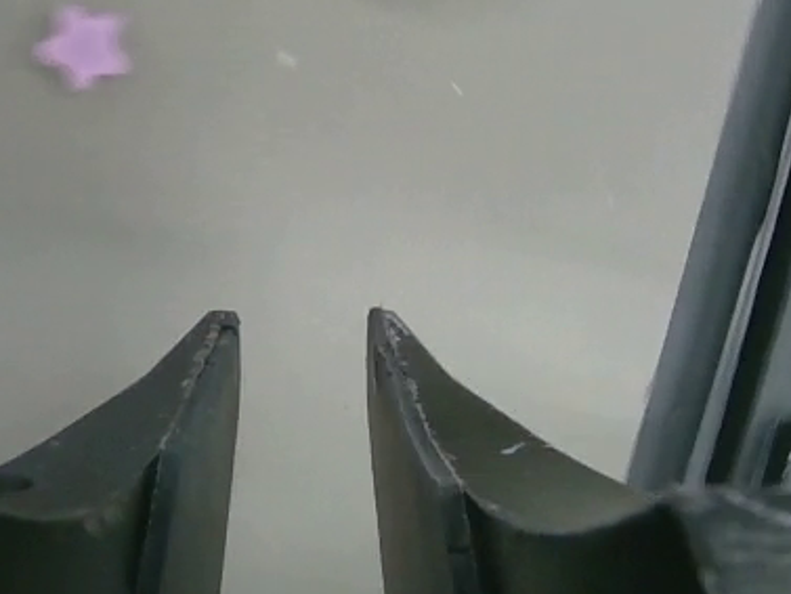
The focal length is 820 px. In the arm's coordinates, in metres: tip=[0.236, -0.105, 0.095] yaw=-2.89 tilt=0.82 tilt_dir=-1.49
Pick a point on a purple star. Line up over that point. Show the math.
Purple star: at (82, 49)
Where the gripper would land: (250, 275)
Offset right in the image ≈ -0.045 m
Offset up in the image ≈ 0.062 m
Image right, in the arm's axes = (cos(yaw), sin(yaw)) = (cos(-2.89), sin(-2.89)) = (-0.969, -0.249)
Image up, in the arm's axes = (-sin(yaw), cos(yaw)) = (0.249, -0.969)
Move = offset right × image right + offset up × image up = -0.045 × (-0.969, -0.249) + 0.062 × (0.249, -0.969) = (0.059, -0.049) m
Target = tip + move = (0.236, -0.105) + (0.059, -0.049) = (0.295, -0.154) m
Length of the move = √(0.059² + (-0.049)²) = 0.077 m
Lined up before the move (within 0.02 m)? 0.077 ≥ 0.02, so no
